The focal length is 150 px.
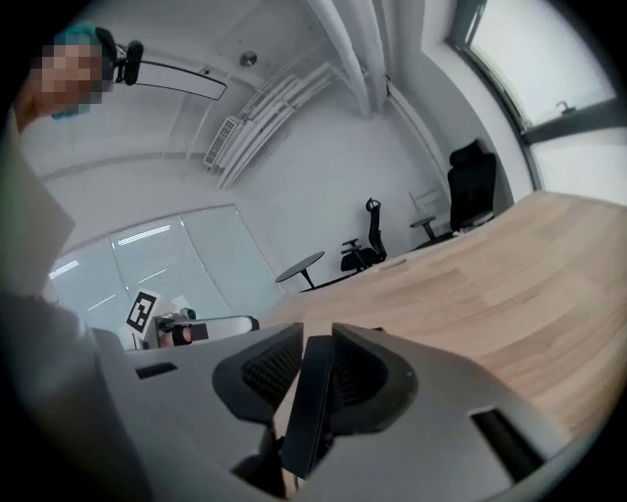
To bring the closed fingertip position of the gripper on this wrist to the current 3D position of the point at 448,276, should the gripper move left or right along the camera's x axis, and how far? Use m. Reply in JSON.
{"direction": "right", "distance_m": 0.329}

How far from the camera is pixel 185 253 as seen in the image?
5.726ft

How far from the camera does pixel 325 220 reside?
2.35m

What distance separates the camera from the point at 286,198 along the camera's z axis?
8.239ft

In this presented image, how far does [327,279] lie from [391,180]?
1.91m

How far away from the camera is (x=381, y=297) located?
1.270 feet

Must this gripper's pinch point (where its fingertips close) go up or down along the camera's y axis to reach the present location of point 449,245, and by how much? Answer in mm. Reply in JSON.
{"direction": "up", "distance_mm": 72}

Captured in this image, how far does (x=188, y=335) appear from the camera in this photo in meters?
0.13

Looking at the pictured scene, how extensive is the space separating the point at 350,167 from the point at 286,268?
216.9 cm

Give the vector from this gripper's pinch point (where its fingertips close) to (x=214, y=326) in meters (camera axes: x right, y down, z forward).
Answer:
(-0.116, 0.038, 0.042)

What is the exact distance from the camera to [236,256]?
95.14 inches

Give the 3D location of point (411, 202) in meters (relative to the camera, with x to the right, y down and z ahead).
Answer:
(1.313, -0.666, 1.757)

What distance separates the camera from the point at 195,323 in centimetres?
14.2

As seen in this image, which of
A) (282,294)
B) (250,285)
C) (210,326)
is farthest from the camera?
(282,294)

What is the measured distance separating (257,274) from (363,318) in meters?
2.59

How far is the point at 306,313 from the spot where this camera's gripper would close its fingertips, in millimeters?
483

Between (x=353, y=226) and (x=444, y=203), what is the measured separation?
1.31 metres

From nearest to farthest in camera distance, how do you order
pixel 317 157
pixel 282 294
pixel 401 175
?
pixel 401 175 < pixel 317 157 < pixel 282 294

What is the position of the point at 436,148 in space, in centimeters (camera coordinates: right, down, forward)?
(123.6, -105.2, 107.6)

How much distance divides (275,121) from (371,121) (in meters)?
1.40

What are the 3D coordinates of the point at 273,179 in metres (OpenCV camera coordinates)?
(-0.760, -1.307, 2.502)

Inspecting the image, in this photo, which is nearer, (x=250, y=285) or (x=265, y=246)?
(x=250, y=285)

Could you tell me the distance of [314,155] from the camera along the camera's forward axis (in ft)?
6.87

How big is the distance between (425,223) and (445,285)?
43.71 inches

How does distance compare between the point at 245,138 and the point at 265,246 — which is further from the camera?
the point at 265,246

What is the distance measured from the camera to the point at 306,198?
2.38 m
